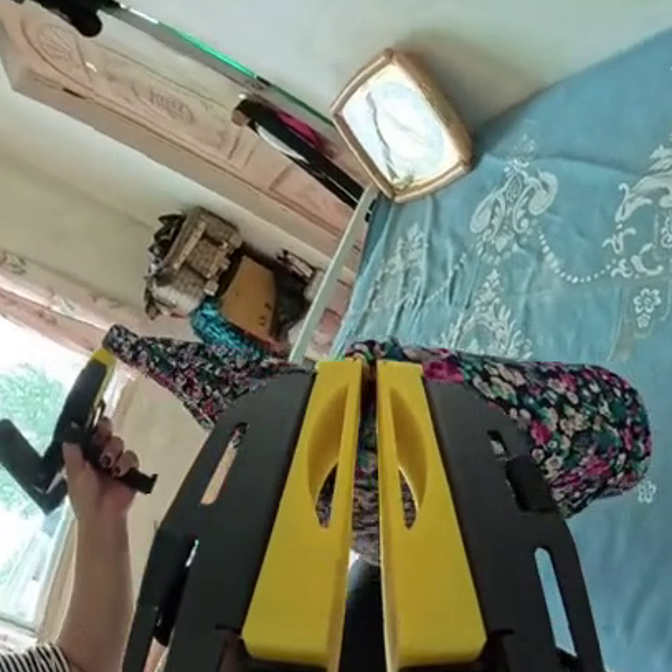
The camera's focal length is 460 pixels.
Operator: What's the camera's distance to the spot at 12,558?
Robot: Approximately 325 centimeters.
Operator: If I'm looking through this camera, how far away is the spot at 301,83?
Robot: Approximately 132 centimeters.
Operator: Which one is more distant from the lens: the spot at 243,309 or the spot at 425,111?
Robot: The spot at 243,309.
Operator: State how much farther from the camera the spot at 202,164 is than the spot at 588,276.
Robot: Approximately 168 centimeters.
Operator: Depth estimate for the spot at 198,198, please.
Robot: Approximately 252 centimeters.
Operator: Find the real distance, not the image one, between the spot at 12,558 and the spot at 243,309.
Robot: Approximately 315 centimeters.
